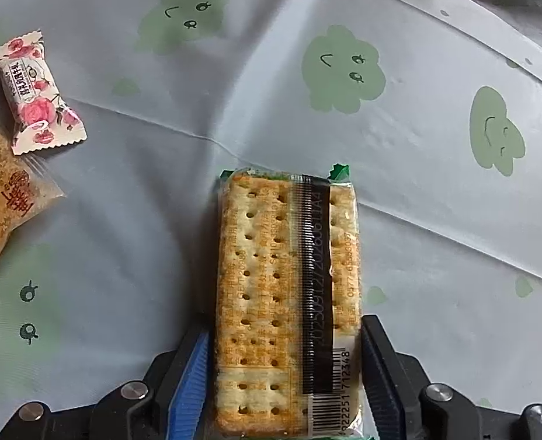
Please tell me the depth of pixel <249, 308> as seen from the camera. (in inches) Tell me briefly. Depth: 4.2 in.
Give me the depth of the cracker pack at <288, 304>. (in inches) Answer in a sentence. It's 4.2 in away.
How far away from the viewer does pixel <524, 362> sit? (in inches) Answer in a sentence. Pixel <524, 362> sits about 5.2 in away.
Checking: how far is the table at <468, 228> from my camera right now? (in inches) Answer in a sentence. It's about 6.0 in away.
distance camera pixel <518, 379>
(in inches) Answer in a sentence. I'd say 5.0 in.
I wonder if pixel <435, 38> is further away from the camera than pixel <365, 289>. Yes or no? Yes.
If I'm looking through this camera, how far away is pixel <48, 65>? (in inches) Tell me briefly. Maybe 5.8 in.
